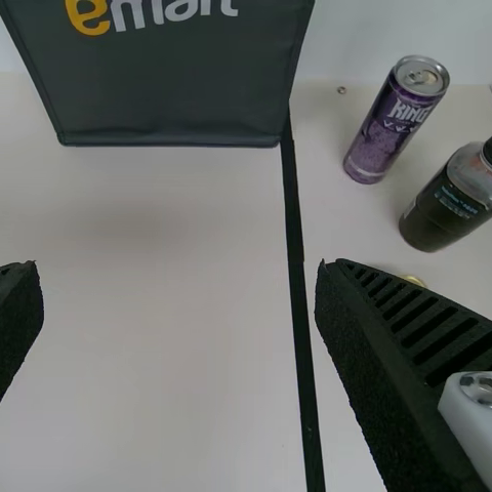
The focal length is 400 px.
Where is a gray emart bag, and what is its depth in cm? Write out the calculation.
Position in the image: (128, 72)
Endpoints: (30, 73), (294, 73)
Apparent size = 294 - 30 = 264 px
Actual size ~ 28.3 cm
Depth = focal length * actual size / apparent size = 400 * 28.3 / 264 = 42.9 cm
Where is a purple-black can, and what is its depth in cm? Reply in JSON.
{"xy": [417, 81], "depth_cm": 38.8}
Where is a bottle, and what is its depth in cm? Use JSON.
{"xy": [479, 181], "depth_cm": 36.6}
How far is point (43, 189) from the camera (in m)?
0.504
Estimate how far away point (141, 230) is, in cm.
48.1
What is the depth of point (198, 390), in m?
0.407
